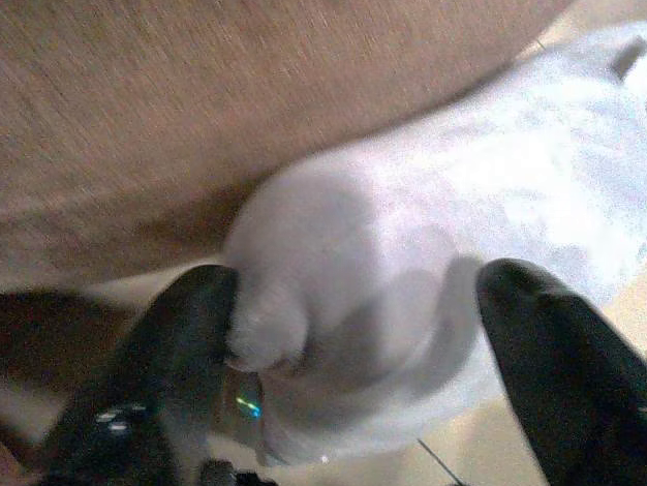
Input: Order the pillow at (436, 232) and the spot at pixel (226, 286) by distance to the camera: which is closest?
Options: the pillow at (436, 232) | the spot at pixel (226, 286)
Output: the spot at pixel (226, 286)
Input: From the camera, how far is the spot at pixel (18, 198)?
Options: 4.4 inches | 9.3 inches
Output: 4.4 inches
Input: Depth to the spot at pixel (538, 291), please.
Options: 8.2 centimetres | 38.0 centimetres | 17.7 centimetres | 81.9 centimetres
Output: 8.2 centimetres
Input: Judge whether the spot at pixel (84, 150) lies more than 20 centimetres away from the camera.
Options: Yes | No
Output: No
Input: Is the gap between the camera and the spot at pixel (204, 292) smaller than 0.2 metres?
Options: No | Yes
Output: Yes
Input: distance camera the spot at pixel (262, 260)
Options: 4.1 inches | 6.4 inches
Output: 4.1 inches
